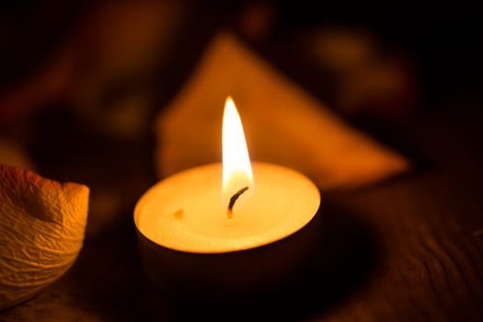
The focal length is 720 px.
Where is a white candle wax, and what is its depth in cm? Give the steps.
Pixel: (206, 213)
Edges: (134, 219), (318, 201)
Apparent size = √((318 - 134)² + (219 - 201)²) = 185 px
Real size ≈ 3.9 cm
Distance = focal length × real size / apparent size = 720 × 3.9 / 185 = 15.2 cm
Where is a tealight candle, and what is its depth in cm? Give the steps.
Pixel: (224, 221)
Edges: (142, 254), (313, 184)
Apparent size = √((313 - 142)² + (254 - 184)²) = 185 px
Real size ≈ 3.8 cm
Distance = focal length × real size / apparent size = 720 × 3.8 / 185 = 14.8 cm
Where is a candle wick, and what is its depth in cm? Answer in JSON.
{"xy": [235, 201], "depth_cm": 14.6}
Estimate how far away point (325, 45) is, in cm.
23.0
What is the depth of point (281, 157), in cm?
18.8
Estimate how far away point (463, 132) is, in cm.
19.6
